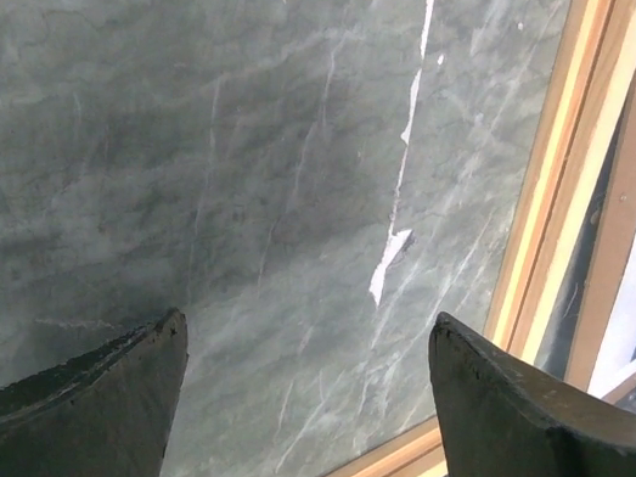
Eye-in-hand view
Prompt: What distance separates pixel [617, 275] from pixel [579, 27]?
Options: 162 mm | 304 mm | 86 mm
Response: 162 mm

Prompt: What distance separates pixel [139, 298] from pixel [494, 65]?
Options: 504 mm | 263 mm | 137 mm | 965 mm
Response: 137 mm

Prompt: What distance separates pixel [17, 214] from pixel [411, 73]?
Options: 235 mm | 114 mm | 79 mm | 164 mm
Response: 114 mm

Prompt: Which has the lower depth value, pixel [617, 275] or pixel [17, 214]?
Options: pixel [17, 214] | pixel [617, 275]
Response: pixel [17, 214]

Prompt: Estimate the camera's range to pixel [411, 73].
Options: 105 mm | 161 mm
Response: 161 mm

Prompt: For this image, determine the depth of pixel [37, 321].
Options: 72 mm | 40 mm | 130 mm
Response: 130 mm

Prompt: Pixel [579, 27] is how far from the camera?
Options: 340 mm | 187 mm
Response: 187 mm

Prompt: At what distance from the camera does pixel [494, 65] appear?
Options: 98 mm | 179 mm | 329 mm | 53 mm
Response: 179 mm

